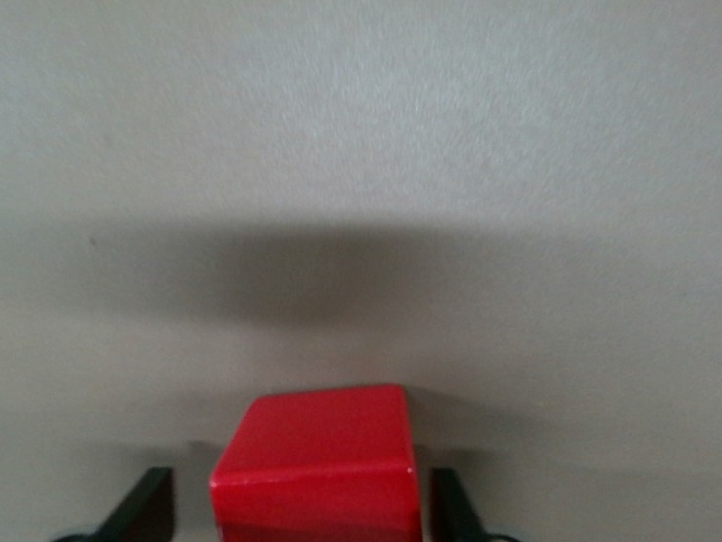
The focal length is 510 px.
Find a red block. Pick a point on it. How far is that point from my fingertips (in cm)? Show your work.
Where the fingertips would meet: pixel (302, 485), depth: about 16.4 cm
Red block: pixel (317, 498), depth: about 11.7 cm
Forward = object depth - fingertip depth = 11.7 - 16.4 = -4.7 cm
Right of the fingertips: about 0.7 cm
Down from the fingertips: about -1.5 cm
Distance = sqrt(forward^2 + right^2 + down^2) = sqrt((-4.7)^2 + 0.7^2 + (-1.5)^2) = 5.0 cm
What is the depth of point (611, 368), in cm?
15.5
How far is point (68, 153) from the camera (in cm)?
15.2
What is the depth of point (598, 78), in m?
0.138
